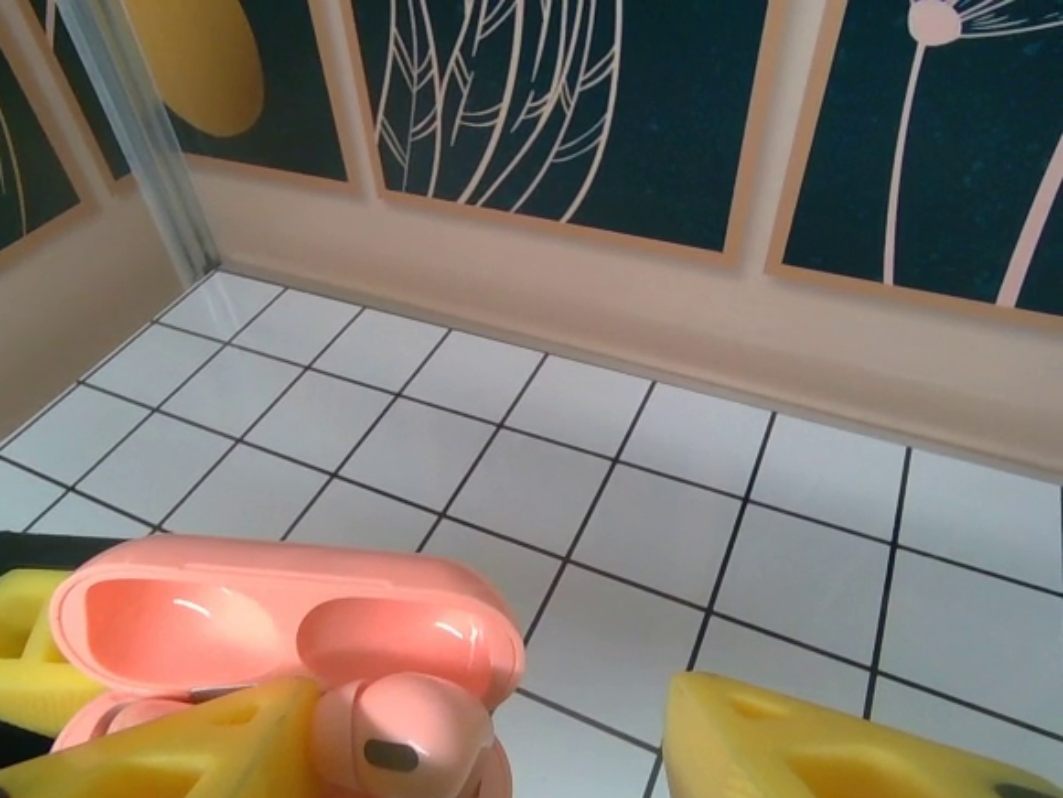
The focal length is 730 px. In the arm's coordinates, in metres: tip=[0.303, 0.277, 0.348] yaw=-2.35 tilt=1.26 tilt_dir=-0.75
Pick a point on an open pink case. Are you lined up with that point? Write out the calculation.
Open pink case: at (260, 632)
Spot straight below the gripper: (493, 713)
Offset right in the image: about -0.030 m
Offset up in the image: about 0.007 m
Image right, in the arm's axes = (cos(yaw), sin(yaw)) = (cos(-2.35), sin(-2.35)) = (-0.703, -0.711)
Image up, in the arm's axes = (-sin(yaw), cos(yaw)) = (0.711, -0.703)
Move = offset right * image right + offset up * image up = -0.030 * (-0.703, -0.711) + 0.007 * (0.711, -0.703) = (0.026, 0.016) m
Goal = tip + move = (0.303, 0.277) + (0.026, 0.016) = (0.329, 0.293) m
Distance to move = sqrt(0.026^2 + 0.016^2) = 0.031 m
Lined up (within 0.02 m)? 0.031 >= 0.02, so no
